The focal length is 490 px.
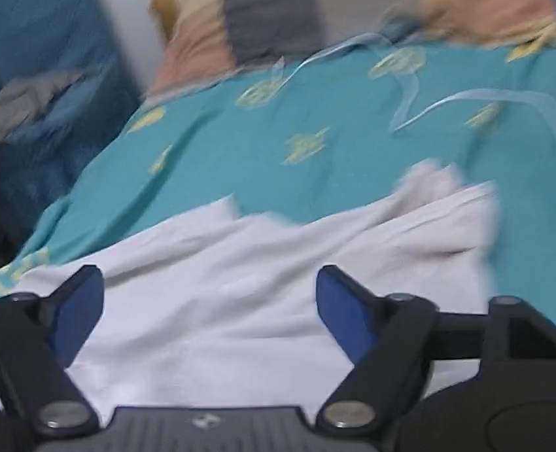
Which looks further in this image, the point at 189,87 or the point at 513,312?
the point at 189,87

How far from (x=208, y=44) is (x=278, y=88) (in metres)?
0.216

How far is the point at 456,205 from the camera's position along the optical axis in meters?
0.317

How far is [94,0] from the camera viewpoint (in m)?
1.081

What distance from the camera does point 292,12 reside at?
750 millimetres

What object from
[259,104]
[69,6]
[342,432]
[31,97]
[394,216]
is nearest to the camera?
[342,432]

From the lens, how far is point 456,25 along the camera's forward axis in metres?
0.664

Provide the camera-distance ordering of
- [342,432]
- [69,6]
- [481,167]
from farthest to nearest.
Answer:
[69,6] > [481,167] > [342,432]

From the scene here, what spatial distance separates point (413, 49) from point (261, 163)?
1.019 feet

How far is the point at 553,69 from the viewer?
52.0 cm

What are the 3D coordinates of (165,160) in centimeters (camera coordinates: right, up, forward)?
(-13.3, 7.7, 56.1)

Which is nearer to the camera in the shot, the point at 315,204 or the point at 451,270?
the point at 451,270

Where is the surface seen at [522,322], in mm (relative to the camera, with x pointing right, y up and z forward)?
(48, -20, 85)

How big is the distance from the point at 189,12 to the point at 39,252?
22.36 inches

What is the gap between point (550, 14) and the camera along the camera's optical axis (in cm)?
61.2

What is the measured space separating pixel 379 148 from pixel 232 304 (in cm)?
24.6

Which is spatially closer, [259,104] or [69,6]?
[259,104]

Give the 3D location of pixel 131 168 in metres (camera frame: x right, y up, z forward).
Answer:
(-0.184, 0.071, 0.592)

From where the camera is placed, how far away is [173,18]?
0.937 meters

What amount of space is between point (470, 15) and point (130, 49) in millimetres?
873

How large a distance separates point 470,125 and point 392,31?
290 mm

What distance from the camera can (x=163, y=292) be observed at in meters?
0.365

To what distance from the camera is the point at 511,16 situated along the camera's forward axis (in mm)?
630
